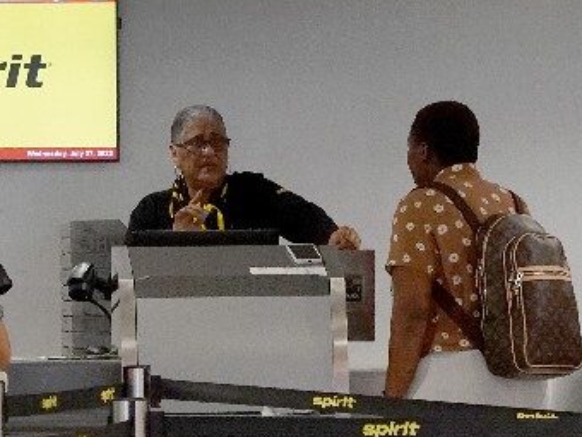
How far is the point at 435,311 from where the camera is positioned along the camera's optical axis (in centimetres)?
554

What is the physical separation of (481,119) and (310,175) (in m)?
1.00

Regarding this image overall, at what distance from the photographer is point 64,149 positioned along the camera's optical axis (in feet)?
37.1

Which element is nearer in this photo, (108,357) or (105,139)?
(108,357)

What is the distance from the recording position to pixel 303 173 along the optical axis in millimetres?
11424

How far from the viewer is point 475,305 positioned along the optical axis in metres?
5.54

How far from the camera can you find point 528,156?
1145cm

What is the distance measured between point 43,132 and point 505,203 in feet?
19.6

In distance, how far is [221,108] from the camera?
11.4m

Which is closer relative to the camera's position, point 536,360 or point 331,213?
point 536,360

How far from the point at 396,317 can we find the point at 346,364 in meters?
0.33

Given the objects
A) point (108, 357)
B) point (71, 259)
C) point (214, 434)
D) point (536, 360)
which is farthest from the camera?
point (71, 259)

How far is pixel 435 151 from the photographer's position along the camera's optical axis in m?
5.76

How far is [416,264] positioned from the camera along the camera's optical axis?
18.1 feet

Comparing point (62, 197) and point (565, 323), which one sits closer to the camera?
point (565, 323)

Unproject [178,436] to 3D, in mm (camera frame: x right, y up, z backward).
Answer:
(-242, -470, -4462)

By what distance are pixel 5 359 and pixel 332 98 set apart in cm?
680

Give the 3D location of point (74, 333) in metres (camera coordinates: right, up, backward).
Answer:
(-1.12, -0.59, -10.66)

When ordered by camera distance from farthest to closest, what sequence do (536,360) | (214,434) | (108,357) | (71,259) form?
1. (71,259)
2. (108,357)
3. (536,360)
4. (214,434)

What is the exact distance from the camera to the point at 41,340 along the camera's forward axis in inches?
445

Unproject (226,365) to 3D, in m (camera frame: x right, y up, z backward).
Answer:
(-0.18, -0.41, -5.81)

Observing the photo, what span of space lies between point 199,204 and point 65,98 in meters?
4.56

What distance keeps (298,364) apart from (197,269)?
15.5 inches
